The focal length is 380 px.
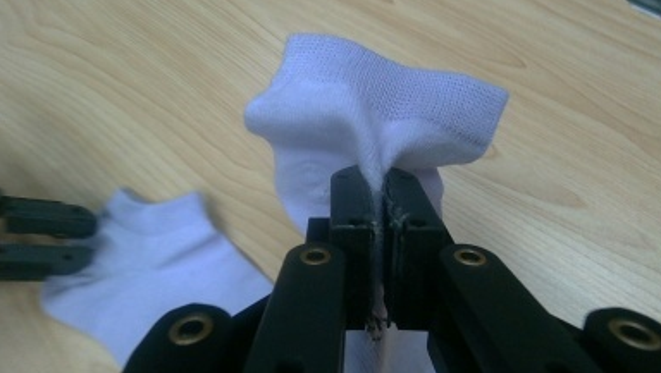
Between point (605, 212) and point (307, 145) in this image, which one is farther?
point (605, 212)

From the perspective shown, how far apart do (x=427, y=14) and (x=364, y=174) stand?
0.200 meters

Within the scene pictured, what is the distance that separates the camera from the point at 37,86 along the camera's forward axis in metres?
0.263

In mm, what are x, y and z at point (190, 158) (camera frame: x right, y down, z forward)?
(-86, -17, 230)

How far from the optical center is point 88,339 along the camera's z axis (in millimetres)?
198

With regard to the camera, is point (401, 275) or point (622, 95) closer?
point (401, 275)

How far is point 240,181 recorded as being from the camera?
221 millimetres

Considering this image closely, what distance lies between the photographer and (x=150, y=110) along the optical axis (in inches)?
9.68

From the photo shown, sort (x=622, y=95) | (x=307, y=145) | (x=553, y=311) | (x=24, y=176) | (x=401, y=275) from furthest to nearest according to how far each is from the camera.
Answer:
(x=24, y=176)
(x=622, y=95)
(x=553, y=311)
(x=307, y=145)
(x=401, y=275)

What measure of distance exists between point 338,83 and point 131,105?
0.675 feet

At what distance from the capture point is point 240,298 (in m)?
0.193

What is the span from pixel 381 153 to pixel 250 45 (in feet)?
0.634

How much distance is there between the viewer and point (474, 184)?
206 millimetres

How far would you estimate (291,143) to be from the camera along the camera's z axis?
0.105 m

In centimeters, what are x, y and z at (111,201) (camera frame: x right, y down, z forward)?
(-12.9, 0.9, 22.1)

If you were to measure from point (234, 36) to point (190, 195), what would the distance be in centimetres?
12.5

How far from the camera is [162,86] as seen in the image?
252 mm
